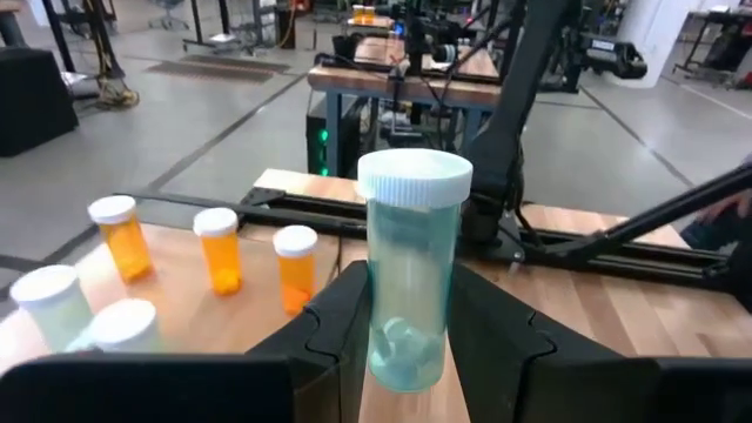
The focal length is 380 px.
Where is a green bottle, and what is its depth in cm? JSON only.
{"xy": [405, 282], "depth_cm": 9.4}
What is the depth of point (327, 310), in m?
0.074
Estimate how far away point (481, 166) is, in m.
0.497
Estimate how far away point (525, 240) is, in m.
0.584
